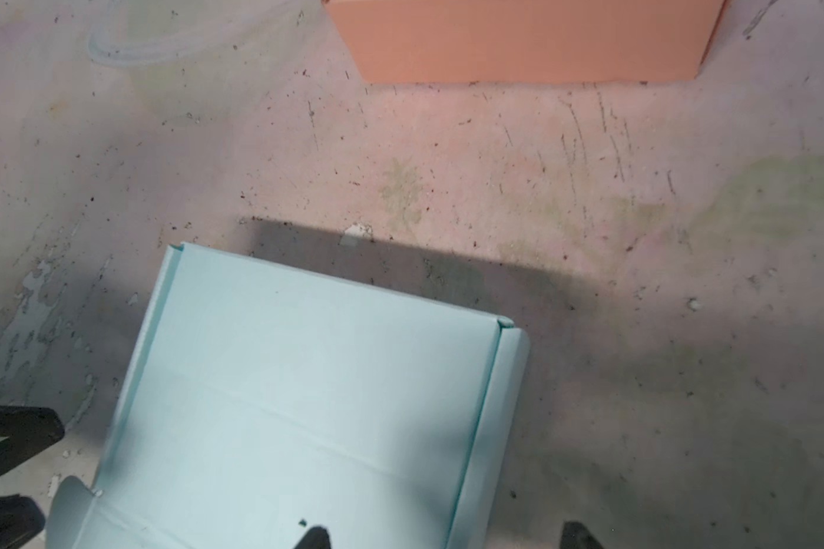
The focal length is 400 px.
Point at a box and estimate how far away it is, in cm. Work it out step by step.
Pixel: (443, 15)
Endpoints: (330, 15), (720, 15)
Size in the image = 720 - 330 = 390 px
Physical size ≈ 14.6 cm
Depth = focal length · physical size / size in the image = 400 · 14.6 / 390 = 15.0 cm
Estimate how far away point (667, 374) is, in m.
0.141
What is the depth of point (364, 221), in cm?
19.3
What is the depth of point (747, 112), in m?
0.148
